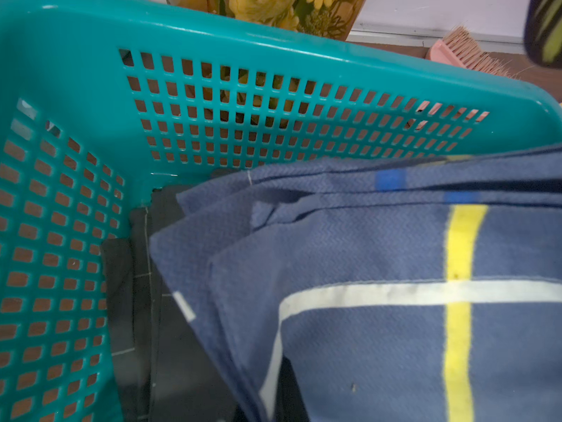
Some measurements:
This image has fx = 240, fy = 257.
1. distance camera the spot at (x=141, y=253)
The camera is 16.7 cm from the spot at (x=141, y=253).
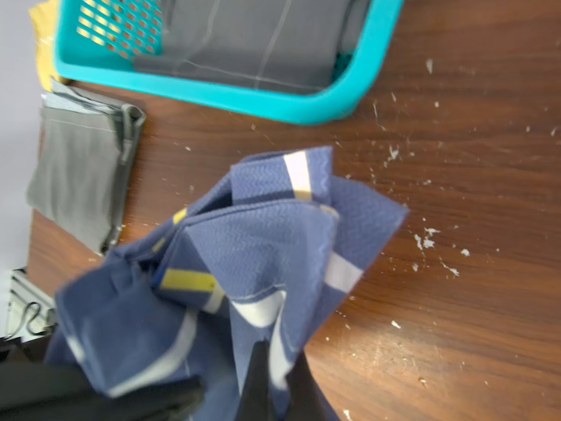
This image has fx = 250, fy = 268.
2. distance camera the spot at (x=31, y=5)
The camera is 47.0 cm from the spot at (x=31, y=5).
